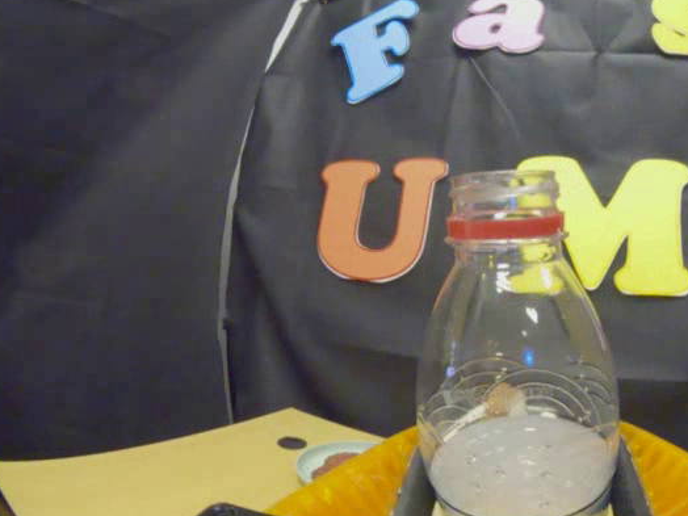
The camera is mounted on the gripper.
Say which is nearer to the lens: the surface at (670, 317) or the surface at (634, 72). Answer in a sentence.
It's the surface at (670, 317).

How far into the scene is the surface at (427, 97), counting from the camera? Tell me briefly.
Approximately 0.953 m.

If you measured straight from the surface at (686, 12) to the surface at (654, 348) with a ruler, what would you get? Tell me briefly.
Close to 0.903 m.

Need the closer of the surface at (545, 448) and the surface at (654, 348) to the camera. Answer in a sentence.
The surface at (545, 448) is in front.

Camera distance of the surface at (616, 197)? Tell me briefly.
Somewhere near 0.646 m.

Estimate how far from the lens the surface at (686, 12) is. Tell me briefly.
Approximately 0.609 m.

